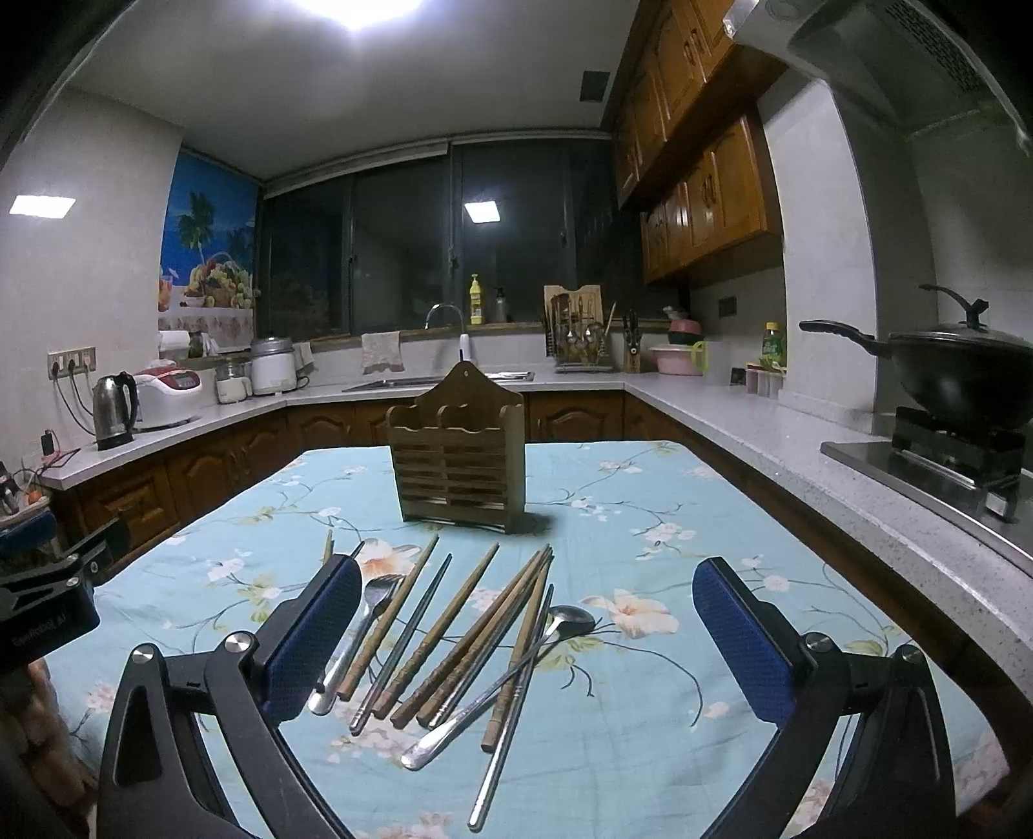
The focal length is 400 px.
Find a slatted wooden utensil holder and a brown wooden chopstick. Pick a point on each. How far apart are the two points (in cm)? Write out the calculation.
Slatted wooden utensil holder: at (457, 444), depth ≈ 42.3 cm
Brown wooden chopstick: at (410, 668), depth ≈ 22.7 cm
Offset in the image plane ≈ 14.9 cm
Depth offset = 42.3 - 22.7 = 19.6 cm
Total distance = √(offset in the image plane² + depth offset²) = √(14.9² + 19.6²) = 24.6 cm
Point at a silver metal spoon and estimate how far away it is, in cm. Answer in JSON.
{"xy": [568, 621], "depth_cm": 27.9}
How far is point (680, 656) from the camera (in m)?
0.23
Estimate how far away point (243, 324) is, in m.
1.95
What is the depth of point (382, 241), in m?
2.03
